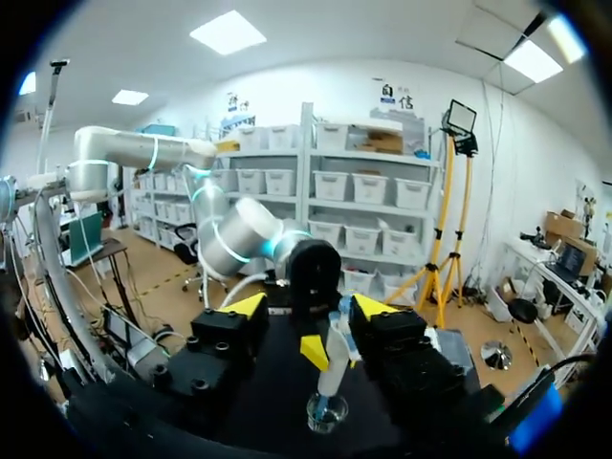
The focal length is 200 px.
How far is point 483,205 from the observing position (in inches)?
62.42

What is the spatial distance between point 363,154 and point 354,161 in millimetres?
450

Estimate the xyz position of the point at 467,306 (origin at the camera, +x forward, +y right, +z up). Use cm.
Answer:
(158.0, 173.4, -91.6)

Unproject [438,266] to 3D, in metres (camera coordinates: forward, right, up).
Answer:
(1.853, 1.407, -0.469)

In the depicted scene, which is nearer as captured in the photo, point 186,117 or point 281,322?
point 281,322

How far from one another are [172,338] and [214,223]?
140.9 cm

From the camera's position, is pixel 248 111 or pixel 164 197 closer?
pixel 248 111

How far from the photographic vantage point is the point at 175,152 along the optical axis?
479 mm

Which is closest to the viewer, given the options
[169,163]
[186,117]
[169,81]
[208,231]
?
[208,231]

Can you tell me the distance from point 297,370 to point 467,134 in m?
1.76

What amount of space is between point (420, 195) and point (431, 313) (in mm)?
1139

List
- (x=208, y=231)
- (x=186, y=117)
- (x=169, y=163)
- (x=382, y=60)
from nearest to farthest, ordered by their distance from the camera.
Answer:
1. (x=208, y=231)
2. (x=169, y=163)
3. (x=382, y=60)
4. (x=186, y=117)

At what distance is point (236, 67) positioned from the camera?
195.1 cm

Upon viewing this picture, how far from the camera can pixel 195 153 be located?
53.8cm

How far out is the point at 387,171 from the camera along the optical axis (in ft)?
6.09

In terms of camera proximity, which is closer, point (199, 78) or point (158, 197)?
point (199, 78)

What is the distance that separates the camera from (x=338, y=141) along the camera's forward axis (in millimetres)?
1552

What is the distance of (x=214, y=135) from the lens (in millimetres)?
2362

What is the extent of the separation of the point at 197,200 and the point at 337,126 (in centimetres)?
136.9

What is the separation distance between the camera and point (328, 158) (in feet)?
6.58

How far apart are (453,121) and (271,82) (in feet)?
6.93

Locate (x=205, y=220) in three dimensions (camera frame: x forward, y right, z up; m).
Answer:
(0.416, -0.238, 0.007)

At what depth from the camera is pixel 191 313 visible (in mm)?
1450
